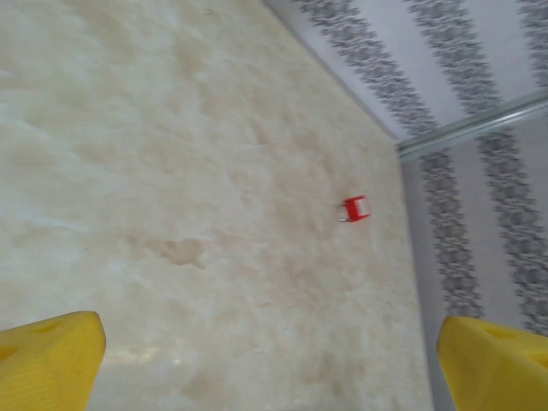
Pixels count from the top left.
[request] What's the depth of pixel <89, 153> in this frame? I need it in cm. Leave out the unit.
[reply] 26.5
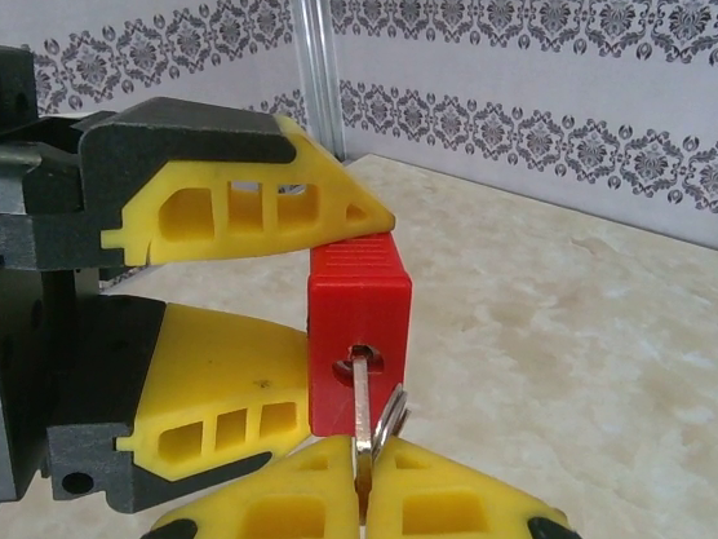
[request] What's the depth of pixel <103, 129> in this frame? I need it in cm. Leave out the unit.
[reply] 8.1
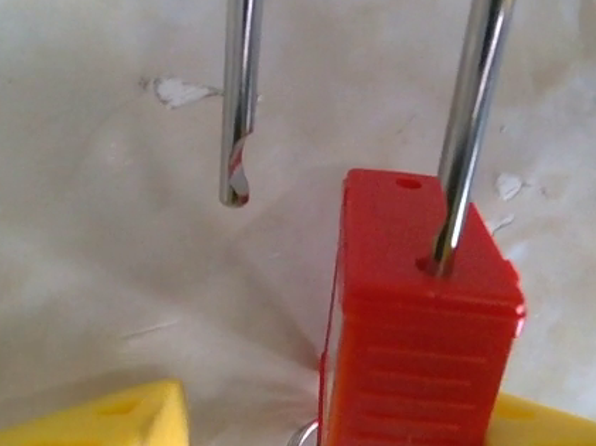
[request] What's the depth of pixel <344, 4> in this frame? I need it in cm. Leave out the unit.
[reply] 11.2
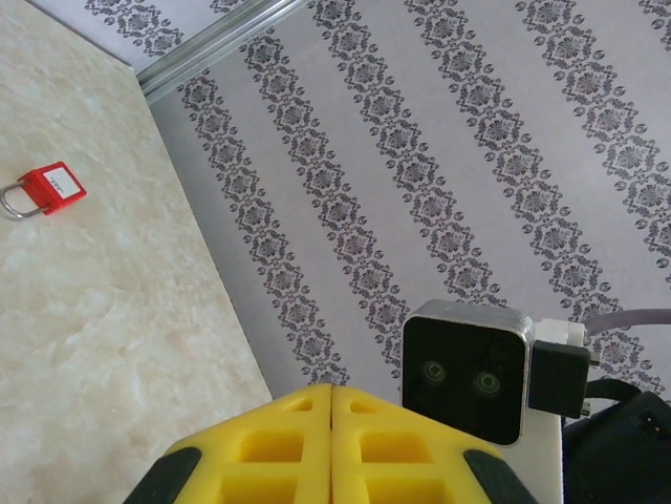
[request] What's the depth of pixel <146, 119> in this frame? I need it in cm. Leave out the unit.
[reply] 65.1
